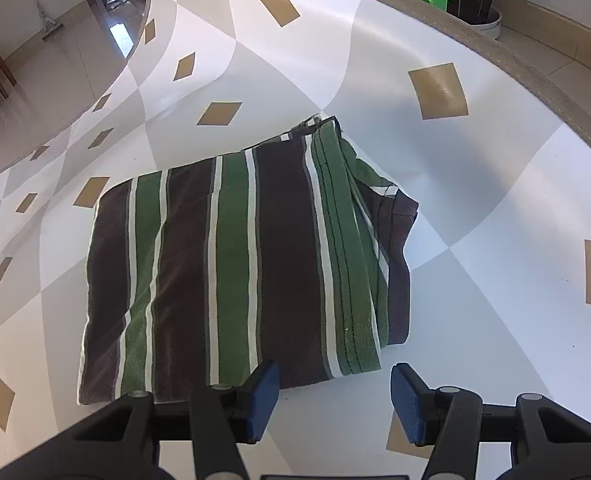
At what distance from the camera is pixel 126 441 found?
63mm

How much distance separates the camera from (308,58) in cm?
35.5

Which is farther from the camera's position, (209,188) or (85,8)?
(85,8)

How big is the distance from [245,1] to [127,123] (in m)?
0.27

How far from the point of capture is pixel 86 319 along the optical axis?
29.8 cm

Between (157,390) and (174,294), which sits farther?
(174,294)

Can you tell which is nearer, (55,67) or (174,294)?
(174,294)

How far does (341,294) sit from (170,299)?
0.384 feet

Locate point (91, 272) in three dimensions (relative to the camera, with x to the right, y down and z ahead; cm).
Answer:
(-17.1, 2.3, 28.4)

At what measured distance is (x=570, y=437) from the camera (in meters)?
0.06

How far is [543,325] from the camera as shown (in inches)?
8.30

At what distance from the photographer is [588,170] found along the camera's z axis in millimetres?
182

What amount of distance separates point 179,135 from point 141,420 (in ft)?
1.27

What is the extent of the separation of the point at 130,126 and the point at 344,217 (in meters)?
0.41

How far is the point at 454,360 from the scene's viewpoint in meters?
0.23

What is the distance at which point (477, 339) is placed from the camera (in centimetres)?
23.0

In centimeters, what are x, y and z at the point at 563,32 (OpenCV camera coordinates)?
(74.5, -64.0, 77.7)

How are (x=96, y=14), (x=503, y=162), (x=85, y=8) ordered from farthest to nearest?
(x=85, y=8) > (x=96, y=14) > (x=503, y=162)

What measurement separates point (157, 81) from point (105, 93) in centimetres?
20.9

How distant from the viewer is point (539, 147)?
0.21m

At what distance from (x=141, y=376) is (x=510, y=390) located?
0.819ft

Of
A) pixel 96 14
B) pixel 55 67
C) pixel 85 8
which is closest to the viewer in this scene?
pixel 55 67

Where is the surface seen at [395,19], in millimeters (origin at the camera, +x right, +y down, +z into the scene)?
(73, -178, 259)
